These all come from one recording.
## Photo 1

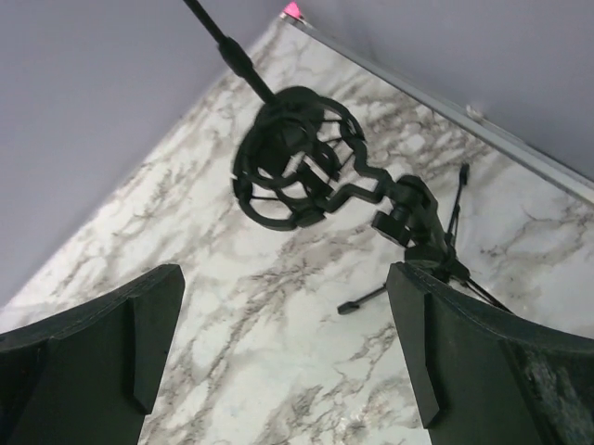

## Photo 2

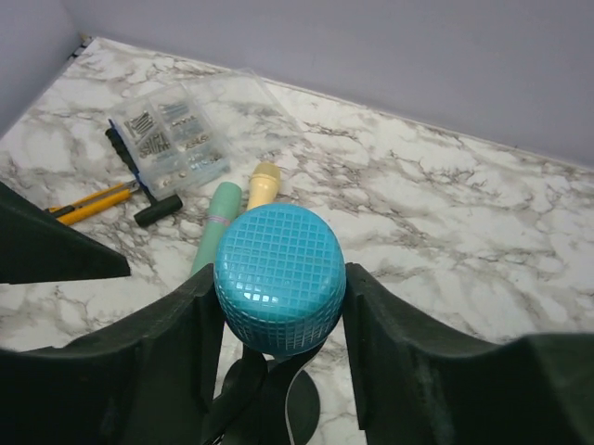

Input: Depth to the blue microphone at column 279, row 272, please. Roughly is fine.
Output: 4 in
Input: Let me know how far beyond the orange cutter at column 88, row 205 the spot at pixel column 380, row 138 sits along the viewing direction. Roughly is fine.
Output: 4 in
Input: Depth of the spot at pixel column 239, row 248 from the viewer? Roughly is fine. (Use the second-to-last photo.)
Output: 19 in
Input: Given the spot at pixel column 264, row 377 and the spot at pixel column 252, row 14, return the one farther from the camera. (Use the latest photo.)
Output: the spot at pixel column 252, row 14
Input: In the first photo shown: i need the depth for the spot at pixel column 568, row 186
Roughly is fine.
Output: 13 in
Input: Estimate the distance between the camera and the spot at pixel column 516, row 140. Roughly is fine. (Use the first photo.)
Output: 15 in
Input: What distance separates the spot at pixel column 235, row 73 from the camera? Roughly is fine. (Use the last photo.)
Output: 28 in
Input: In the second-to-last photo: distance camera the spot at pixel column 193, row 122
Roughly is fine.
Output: 25 in
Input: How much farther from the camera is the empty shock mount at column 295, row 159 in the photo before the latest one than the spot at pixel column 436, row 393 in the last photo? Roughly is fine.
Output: 8 in
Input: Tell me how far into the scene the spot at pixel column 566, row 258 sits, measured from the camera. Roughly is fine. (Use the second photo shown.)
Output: 22 in
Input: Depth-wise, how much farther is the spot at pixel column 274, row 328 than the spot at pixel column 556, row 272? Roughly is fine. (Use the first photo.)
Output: 4 in
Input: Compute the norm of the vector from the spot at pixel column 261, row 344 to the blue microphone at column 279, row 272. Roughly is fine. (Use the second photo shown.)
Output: 1 in
